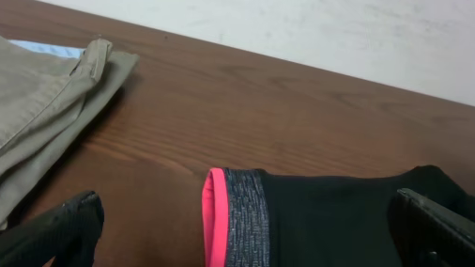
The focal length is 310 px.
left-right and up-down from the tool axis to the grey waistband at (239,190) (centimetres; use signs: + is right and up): [-0.6, -10.9]
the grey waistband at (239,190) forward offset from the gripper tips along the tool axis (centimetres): 12.5
